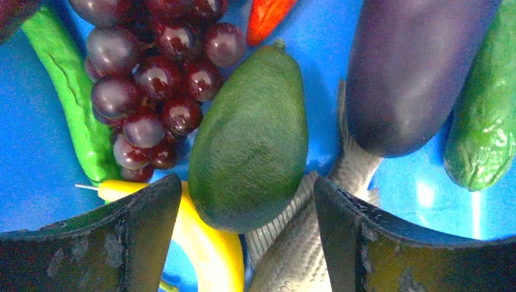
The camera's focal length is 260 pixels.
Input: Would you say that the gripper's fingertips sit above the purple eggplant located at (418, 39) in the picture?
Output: No.
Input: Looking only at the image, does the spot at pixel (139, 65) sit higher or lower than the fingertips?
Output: Higher.
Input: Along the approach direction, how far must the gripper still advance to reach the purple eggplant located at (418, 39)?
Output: 0.6 in.
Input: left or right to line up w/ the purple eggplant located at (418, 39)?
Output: Right.
